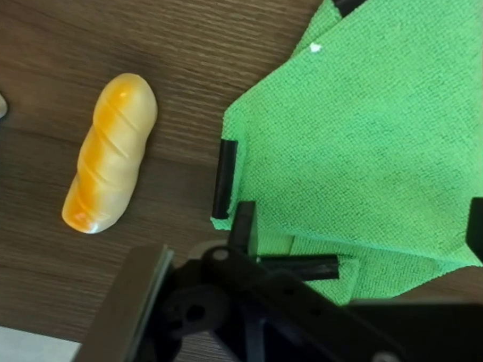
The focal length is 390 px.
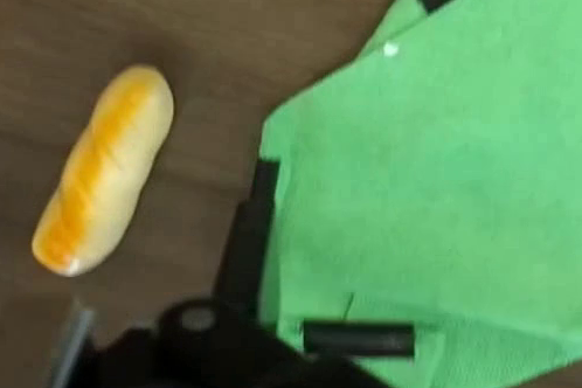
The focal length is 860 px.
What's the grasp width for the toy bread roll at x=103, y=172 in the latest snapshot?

The toy bread roll at x=103, y=172 in the latest snapshot measures 1.3 inches across.

